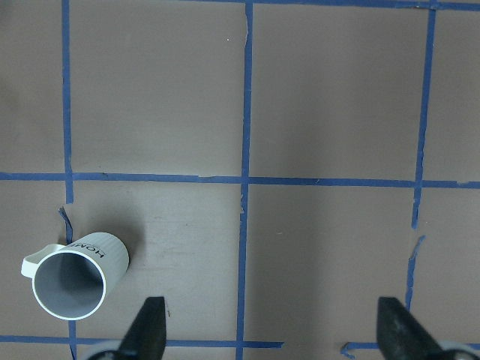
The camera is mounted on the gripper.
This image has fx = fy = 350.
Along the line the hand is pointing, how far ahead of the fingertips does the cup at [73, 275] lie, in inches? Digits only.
11.6

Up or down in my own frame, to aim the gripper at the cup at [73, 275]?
down

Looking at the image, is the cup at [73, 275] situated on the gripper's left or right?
left

